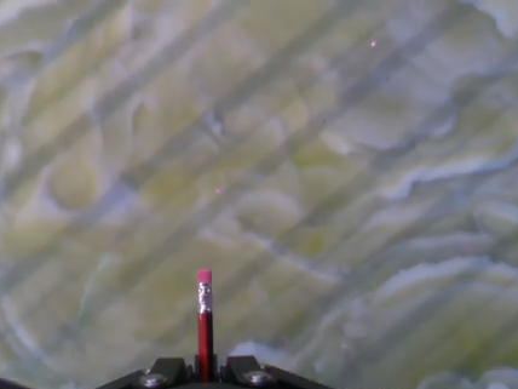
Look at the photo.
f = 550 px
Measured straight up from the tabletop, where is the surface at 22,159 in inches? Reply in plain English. It's 0.0 inches up.
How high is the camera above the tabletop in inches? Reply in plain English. It's 11.3 inches up.
